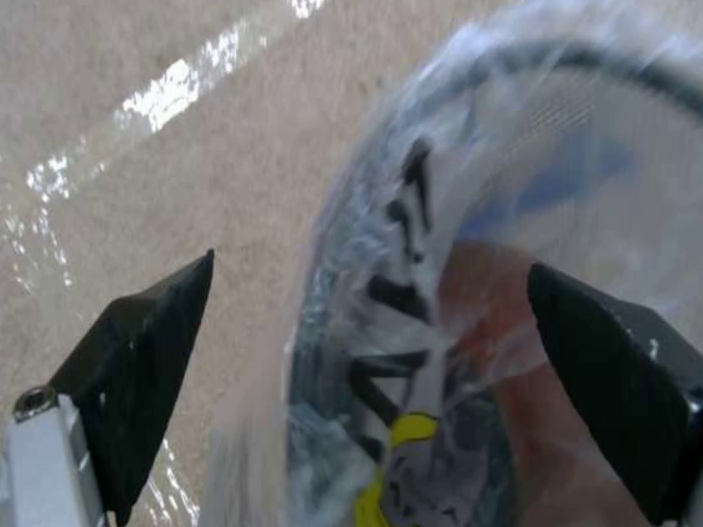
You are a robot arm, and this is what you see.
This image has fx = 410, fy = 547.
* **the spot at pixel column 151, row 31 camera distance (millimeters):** 453
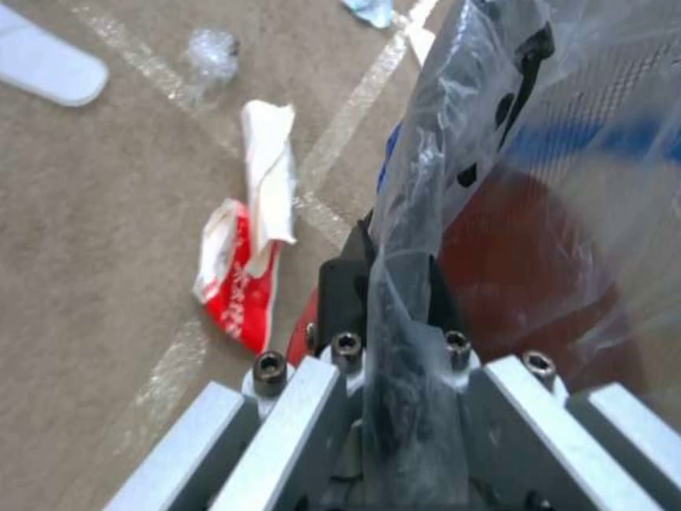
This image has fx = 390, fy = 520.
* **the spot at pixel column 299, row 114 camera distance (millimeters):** 683
